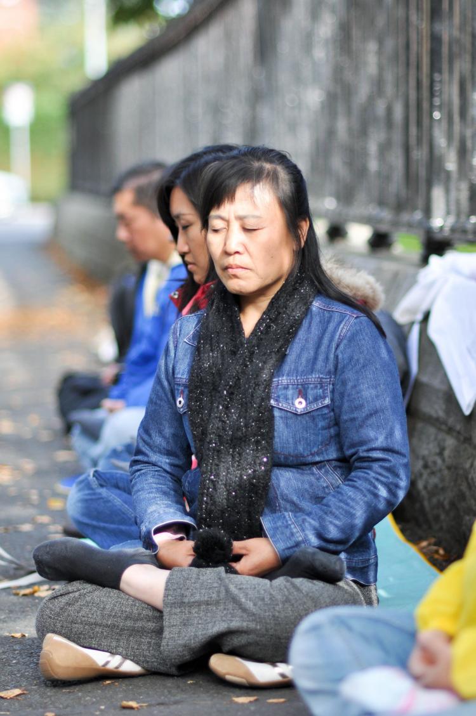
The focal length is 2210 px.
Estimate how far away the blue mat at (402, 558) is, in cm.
861.2
